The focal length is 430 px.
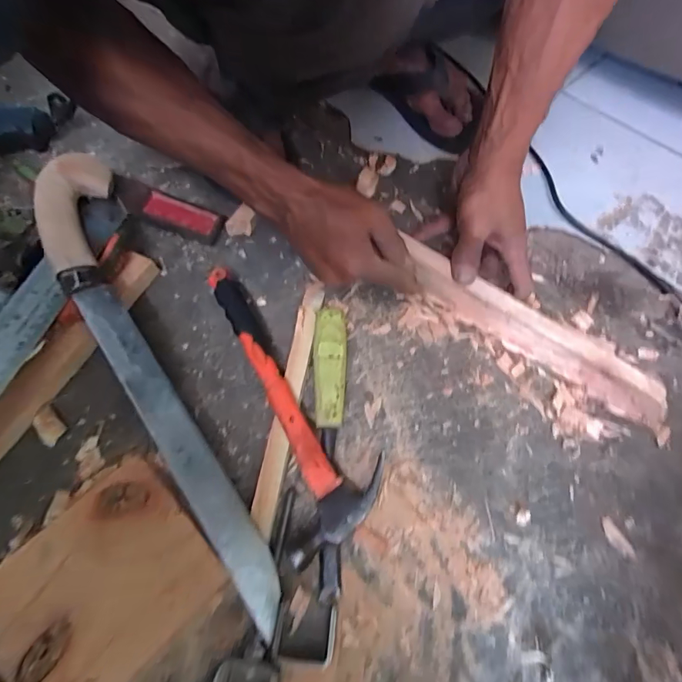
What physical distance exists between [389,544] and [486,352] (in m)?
0.194

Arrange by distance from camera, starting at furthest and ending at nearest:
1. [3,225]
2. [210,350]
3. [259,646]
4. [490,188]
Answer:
1. [3,225]
2. [210,350]
3. [490,188]
4. [259,646]

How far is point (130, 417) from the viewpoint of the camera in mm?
396

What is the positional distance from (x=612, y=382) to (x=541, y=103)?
0.245 m

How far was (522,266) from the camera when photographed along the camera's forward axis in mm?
387

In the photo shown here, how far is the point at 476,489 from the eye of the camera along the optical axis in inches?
14.40

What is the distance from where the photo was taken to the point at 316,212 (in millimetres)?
348

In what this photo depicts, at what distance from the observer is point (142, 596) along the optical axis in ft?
1.057

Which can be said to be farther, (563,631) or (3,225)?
(3,225)

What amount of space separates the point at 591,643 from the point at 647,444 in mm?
168

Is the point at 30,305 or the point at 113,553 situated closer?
the point at 113,553

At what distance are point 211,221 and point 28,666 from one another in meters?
0.387

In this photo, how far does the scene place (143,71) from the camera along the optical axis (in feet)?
1.043

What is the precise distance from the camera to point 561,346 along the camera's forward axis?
14.82 inches

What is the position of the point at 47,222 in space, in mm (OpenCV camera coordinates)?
(-256, -106, 391)

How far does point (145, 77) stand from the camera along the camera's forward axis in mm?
318

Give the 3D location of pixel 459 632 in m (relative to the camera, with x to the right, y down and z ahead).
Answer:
(0.087, 0.211, 0.325)

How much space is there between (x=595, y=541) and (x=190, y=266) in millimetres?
451

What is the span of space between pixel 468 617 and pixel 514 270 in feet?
0.937

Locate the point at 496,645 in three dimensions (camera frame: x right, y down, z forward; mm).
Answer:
(113, 218, 320)

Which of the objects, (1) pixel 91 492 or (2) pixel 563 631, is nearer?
(2) pixel 563 631

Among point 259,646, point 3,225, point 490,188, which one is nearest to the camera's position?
point 259,646

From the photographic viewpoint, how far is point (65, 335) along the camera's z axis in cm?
39.6
